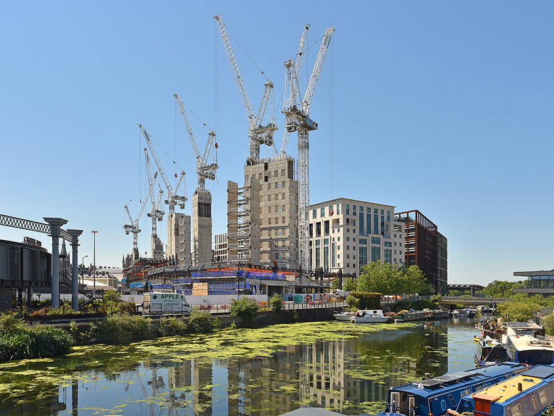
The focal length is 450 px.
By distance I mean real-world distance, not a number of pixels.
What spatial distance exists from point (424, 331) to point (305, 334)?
21.1 m

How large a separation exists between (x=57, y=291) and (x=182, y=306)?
15196 millimetres

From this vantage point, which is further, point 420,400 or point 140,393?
point 140,393

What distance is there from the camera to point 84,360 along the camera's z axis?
120 feet

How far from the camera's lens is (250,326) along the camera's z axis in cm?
6419

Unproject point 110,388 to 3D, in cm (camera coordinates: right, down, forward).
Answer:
(-1039, 1123, 2792)

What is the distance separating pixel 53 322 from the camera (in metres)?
44.0

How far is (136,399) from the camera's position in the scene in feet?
83.3

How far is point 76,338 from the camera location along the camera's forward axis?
43556 millimetres

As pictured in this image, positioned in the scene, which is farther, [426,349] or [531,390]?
[426,349]

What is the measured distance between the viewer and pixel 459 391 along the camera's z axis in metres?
19.7

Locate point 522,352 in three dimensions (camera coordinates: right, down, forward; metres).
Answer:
(15.32, 9.03, 28.33)

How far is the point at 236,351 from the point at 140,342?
1187 cm

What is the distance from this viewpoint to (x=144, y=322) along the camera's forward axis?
4897 cm

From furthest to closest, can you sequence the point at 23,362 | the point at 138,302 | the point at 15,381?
the point at 138,302, the point at 23,362, the point at 15,381

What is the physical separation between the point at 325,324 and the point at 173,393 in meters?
50.2

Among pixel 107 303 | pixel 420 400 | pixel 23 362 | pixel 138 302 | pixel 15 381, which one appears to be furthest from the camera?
pixel 138 302

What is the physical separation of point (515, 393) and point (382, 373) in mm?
15372

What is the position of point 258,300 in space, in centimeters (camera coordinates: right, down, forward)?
(-324, 1601, 7789)

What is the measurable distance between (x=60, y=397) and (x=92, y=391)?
1981 mm

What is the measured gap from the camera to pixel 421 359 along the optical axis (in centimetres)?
4063

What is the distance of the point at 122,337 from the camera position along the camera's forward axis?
46046 mm

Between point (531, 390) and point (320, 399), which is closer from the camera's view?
point (531, 390)
